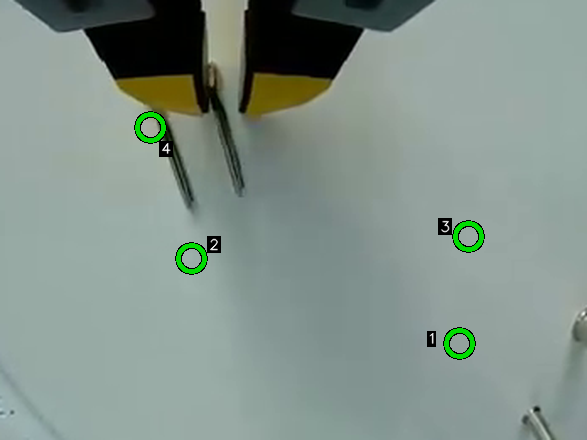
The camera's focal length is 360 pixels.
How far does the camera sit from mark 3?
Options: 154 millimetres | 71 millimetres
154 millimetres
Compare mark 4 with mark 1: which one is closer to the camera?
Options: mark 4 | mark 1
mark 4
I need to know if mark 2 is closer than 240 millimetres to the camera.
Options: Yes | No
Yes
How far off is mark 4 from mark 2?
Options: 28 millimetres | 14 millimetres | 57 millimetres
57 millimetres
